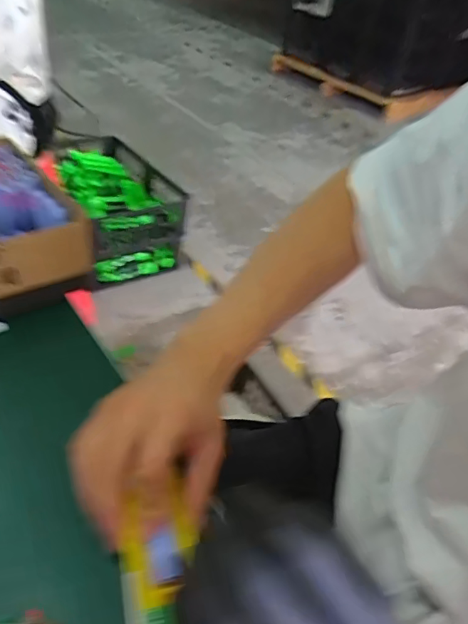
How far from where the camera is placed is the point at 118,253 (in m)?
1.68

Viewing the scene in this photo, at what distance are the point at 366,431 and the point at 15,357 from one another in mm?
337

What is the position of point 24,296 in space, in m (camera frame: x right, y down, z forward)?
(-0.196, -0.012, 0.452)

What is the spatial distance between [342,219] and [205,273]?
4.887 ft

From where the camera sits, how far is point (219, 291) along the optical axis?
6.042ft

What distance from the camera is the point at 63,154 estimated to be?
1820mm

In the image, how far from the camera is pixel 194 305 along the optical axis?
1.72m

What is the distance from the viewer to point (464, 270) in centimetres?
37.7

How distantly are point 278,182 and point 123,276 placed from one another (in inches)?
39.77

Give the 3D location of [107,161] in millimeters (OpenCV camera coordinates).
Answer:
(-486, -539, 1942)

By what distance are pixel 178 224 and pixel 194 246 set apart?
0.22m

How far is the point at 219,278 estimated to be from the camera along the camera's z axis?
1927 mm

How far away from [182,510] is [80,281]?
26.9cm

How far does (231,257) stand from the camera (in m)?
2.02

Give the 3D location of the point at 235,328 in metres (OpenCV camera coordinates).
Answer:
(-0.002, 0.017, 0.403)

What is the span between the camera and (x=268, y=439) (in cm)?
48.6

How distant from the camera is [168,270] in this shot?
6.031 ft

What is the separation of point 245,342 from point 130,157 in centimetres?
169.2
